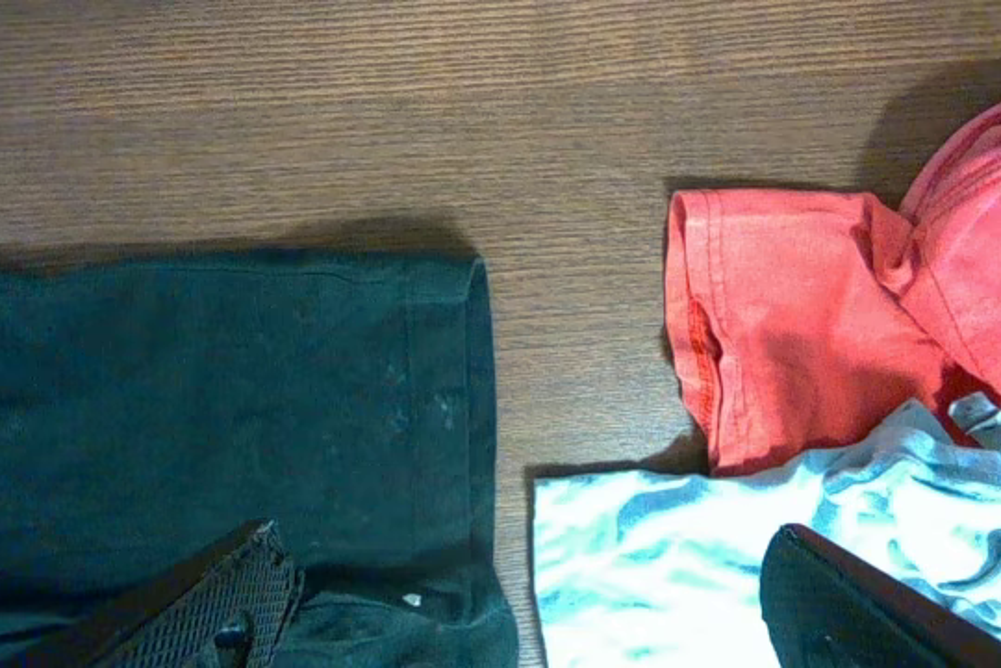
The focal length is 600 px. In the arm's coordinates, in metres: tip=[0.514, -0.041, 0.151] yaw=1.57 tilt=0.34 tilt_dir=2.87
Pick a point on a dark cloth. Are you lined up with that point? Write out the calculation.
Dark cloth: at (190, 396)
Going straight down, the gripper lands at: (491, 378)
Offset right in the picture ≈ -0.119 m
Offset up in the picture ≈ -0.005 m
Picture right, in the arm's axes = (cos(yaw), sin(yaw)) = (cos(1.57), sin(1.57)) = (0.001, 1.000)
Picture up, in the arm's axes = (-sin(yaw), cos(yaw)) = (-1.000, 0.001)
Move = offset right × picture right + offset up × picture up = -0.119 × (0.001, 1.000) + (-0.005) × (-1.000, 0.001) = (0.005, -0.119) m
Target = tip + move = (0.514, -0.041) + (0.005, -0.119) = (0.519, -0.160) m
Distance to move = √(0.005² + (-0.119)²) = 0.119 m
Lined up (within 0.02 m)? 0.119 ≥ 0.02, so no
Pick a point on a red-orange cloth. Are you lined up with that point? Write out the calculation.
Red-orange cloth: at (853, 307)
Going straight down, the gripper lands at: (491, 378)
Offset right in the picture ≈ 0.150 m
Offset up in the picture ≈ 0.029 m
Picture right, in the arm's axes = (cos(yaw), sin(yaw)) = (cos(1.57), sin(1.57)) = (0.001, 1.000)
Picture up, in the arm's axes = (-sin(yaw), cos(yaw)) = (-1.000, 0.001)
Move = offset right × picture right + offset up × picture up = 0.150 × (0.001, 1.000) + 0.029 × (-1.000, 0.001) = (-0.029, 0.150) m
Target = tip + move = (0.514, -0.041) + (-0.029, 0.150) = (0.485, 0.109) m
Distance to move = √((-0.029)² + 0.150²) = 0.153 m
Lined up (within 0.02 m)? 0.153 ≥ 0.02, so no
